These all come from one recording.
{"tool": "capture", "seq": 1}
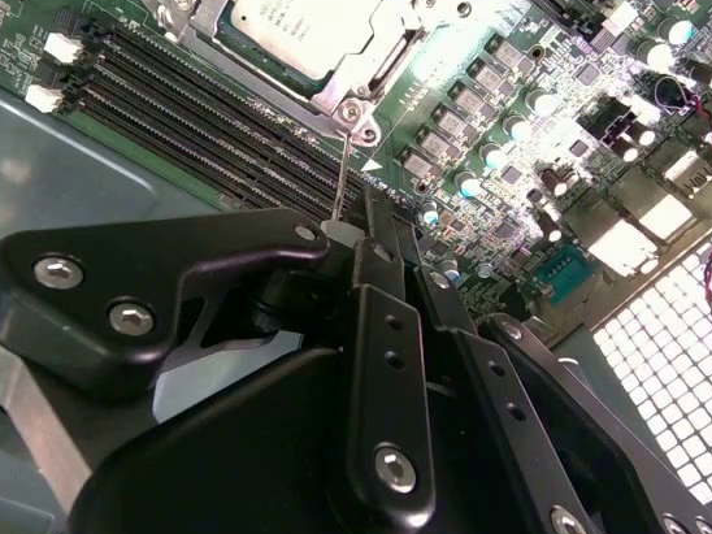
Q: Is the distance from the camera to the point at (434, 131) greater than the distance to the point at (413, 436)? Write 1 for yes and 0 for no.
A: 1
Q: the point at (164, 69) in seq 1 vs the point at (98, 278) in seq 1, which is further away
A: point at (164, 69) in seq 1
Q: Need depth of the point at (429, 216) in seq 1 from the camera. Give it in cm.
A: 21.3
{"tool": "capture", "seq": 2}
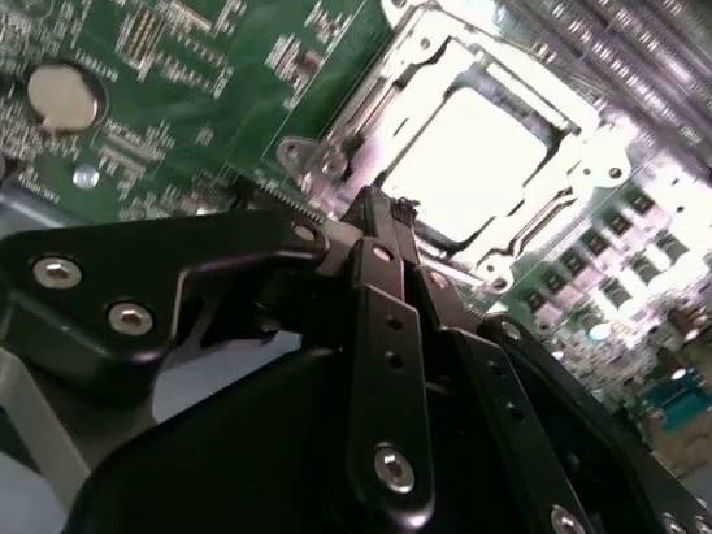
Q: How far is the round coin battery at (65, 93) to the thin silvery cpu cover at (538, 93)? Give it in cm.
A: 14.2
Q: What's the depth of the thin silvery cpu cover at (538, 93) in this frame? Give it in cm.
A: 15.6
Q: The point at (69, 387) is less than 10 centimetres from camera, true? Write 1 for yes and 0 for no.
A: 1
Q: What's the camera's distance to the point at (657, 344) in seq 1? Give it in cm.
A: 18.8
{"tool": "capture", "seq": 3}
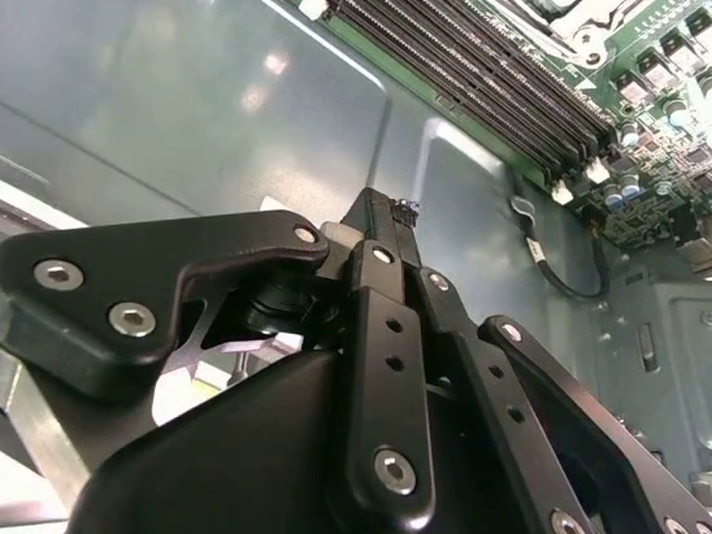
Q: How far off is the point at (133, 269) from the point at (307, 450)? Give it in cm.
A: 3.9
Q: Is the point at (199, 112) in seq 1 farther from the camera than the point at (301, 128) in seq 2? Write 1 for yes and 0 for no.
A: 1
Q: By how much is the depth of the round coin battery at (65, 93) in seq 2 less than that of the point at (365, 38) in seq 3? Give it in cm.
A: 7.5
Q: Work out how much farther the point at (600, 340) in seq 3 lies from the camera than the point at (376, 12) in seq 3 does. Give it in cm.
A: 3.3
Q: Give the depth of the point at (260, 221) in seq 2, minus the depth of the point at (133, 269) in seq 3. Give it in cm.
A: 2.8
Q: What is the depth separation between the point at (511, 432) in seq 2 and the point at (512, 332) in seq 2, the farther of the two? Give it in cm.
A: 4.0
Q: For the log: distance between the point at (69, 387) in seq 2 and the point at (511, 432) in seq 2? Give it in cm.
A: 6.4
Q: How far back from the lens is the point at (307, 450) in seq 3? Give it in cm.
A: 7.1
